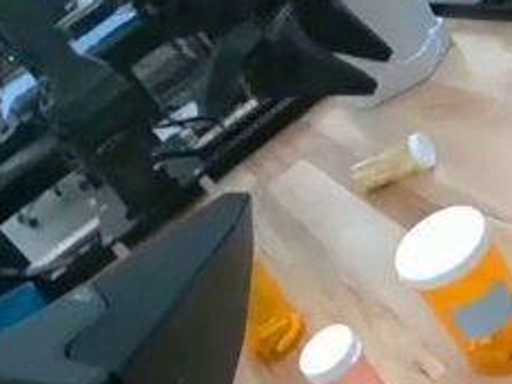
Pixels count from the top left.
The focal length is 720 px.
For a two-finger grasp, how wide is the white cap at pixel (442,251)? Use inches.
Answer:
It's about 1.7 in across.
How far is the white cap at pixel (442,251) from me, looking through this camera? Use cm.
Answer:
I'd estimate 31.1 cm.
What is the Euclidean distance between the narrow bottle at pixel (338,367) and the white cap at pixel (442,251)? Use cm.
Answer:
6.5 cm or so.
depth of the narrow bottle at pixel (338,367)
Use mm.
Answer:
Close to 297 mm.
